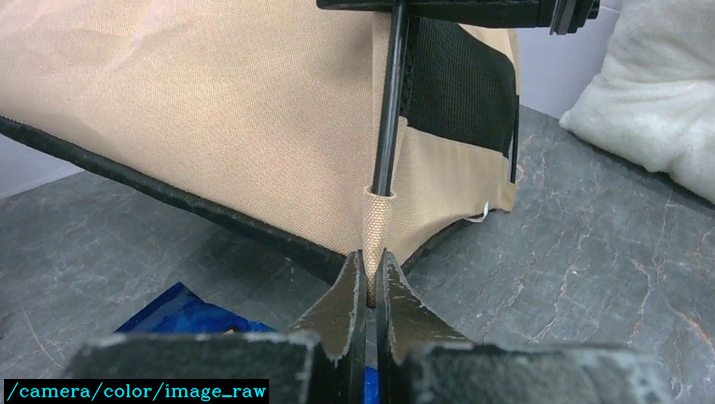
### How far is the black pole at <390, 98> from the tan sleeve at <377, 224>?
4.2 cm

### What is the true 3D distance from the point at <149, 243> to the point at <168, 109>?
30.7 cm

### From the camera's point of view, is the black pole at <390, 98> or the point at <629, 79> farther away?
the point at <629, 79>

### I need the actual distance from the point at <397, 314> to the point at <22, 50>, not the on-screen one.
28.6 cm

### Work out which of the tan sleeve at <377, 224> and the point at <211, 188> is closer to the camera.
the tan sleeve at <377, 224>

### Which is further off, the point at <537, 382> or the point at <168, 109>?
the point at <168, 109>

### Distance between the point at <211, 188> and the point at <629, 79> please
57.1 cm

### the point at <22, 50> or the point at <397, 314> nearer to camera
the point at <397, 314>

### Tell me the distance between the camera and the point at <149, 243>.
46.1 cm

